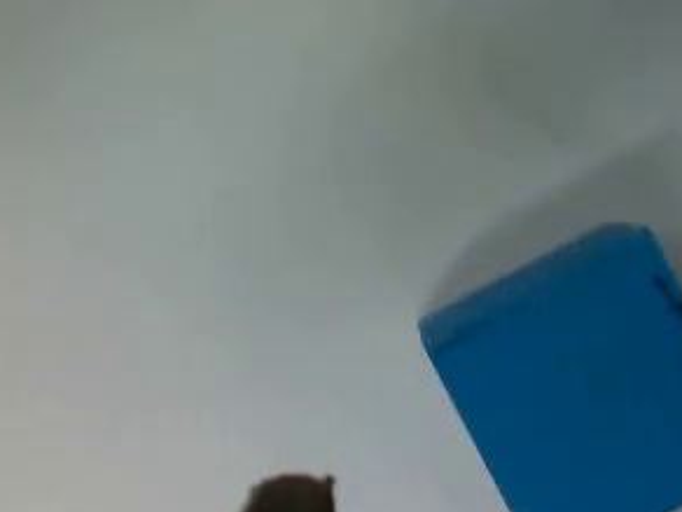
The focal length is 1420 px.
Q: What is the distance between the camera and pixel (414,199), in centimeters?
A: About 31.4 centimeters.
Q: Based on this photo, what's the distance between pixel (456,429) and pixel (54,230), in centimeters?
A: Somewhere around 9.9 centimeters.
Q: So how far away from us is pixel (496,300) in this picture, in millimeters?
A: Roughly 282 millimeters from the viewpoint.
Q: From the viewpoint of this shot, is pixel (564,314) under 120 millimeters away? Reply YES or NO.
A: NO
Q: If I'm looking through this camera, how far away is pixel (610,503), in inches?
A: 10.6 inches or so.
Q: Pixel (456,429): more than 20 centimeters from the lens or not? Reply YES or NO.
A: YES
